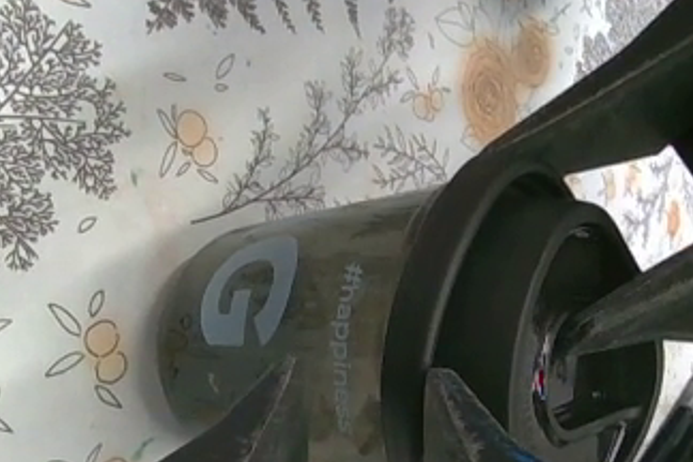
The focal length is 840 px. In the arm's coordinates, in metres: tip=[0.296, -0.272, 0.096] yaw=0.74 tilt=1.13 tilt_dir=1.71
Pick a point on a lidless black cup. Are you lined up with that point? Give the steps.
Lidless black cup: at (302, 285)
Where the gripper would land, going straight down: (87, 346)
Error right in the picture ≈ 0.018 m
Error up in the picture ≈ 0.016 m
Picture right, in the arm's axes = (cos(yaw), sin(yaw)) = (cos(0.74), sin(0.74)) = (0.738, 0.674)
Picture up, in the arm's axes = (-sin(yaw), cos(yaw)) = (-0.674, 0.738)
Move = error right · picture right + error up · picture up = 0.018 · (0.738, 0.674) + 0.016 · (-0.674, 0.738) = (0.002, 0.024) m
Target = tip + move = (0.296, -0.272) + (0.002, 0.024) = (0.298, -0.248) m
Length of the move = √(0.002² + 0.024²) = 0.024 m
Lined up (within 0.02 m)? 0.024 ≥ 0.02, so no
